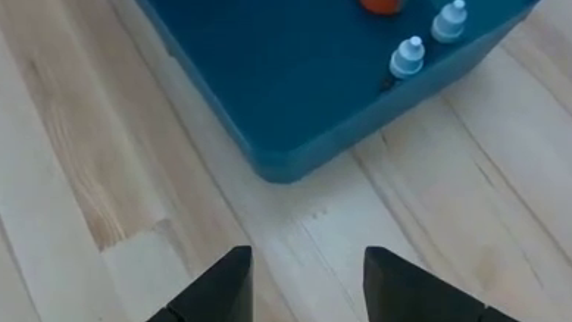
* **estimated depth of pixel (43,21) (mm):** 329
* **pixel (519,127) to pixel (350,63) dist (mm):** 112
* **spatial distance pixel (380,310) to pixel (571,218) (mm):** 238
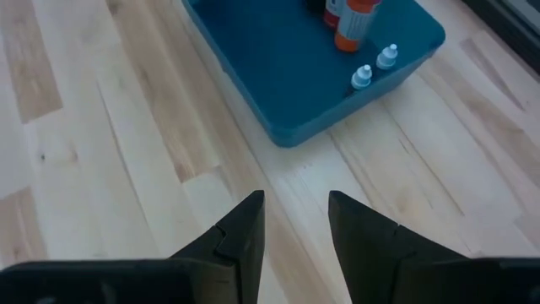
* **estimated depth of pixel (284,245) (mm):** 253
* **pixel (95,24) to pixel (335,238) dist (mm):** 400
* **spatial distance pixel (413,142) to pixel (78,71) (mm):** 389
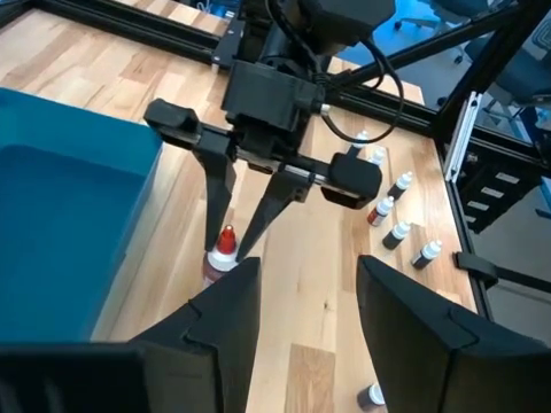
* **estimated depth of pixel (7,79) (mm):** 484
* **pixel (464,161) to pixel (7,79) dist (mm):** 770
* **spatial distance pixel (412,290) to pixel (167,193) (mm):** 393
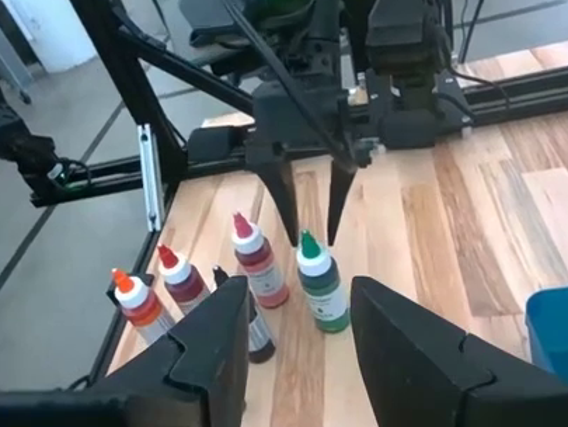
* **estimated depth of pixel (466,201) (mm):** 514
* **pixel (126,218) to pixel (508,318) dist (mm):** 2028
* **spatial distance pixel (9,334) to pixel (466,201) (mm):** 1900
